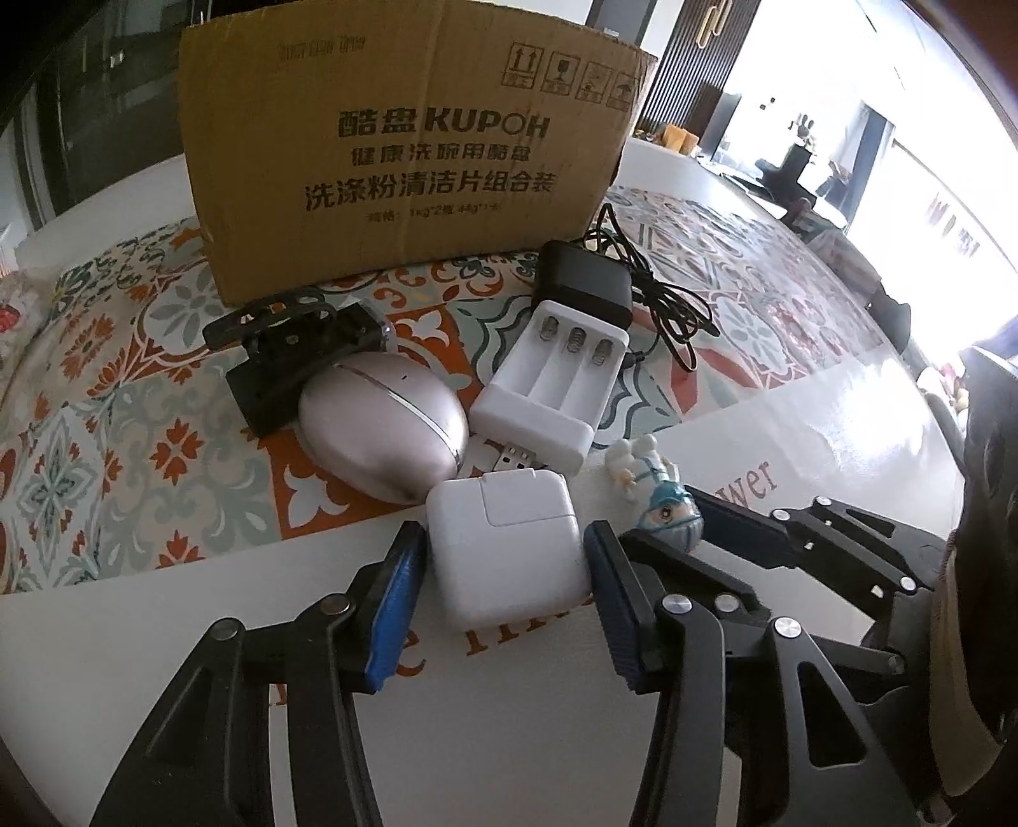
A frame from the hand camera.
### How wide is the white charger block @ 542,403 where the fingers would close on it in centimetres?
Maybe 4.6cm.

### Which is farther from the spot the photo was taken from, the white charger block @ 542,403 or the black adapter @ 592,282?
That's the black adapter.

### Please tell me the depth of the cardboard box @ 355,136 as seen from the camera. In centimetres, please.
The cardboard box @ 355,136 sits about 11.9cm away.

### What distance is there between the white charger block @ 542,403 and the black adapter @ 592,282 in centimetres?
Close to 7.5cm.

